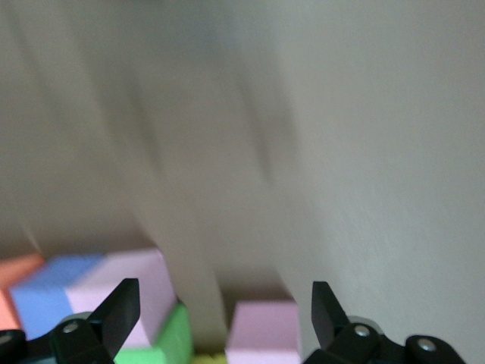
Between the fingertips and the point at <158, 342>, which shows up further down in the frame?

The point at <158, 342>

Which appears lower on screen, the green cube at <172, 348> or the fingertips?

The green cube at <172, 348>

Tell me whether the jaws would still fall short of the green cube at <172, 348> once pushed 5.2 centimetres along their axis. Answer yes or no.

Yes

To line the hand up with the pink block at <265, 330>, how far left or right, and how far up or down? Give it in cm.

2.9 centimetres to the right, 7.5 centimetres down

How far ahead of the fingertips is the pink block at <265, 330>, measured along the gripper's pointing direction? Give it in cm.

8.9 centimetres

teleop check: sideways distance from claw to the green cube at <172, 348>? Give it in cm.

5.8 centimetres to the left

